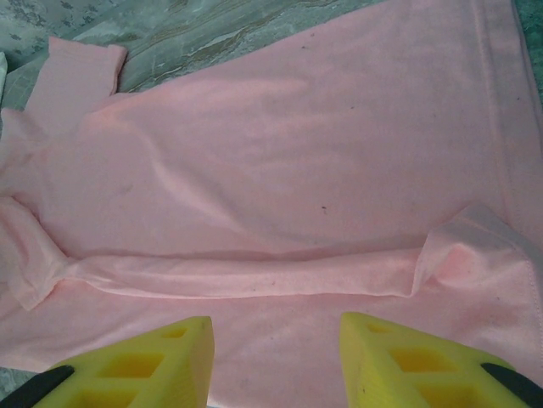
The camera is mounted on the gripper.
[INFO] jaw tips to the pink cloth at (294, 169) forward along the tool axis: 17.6 centimetres
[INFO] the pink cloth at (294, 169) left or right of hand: right
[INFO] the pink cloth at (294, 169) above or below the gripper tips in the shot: above
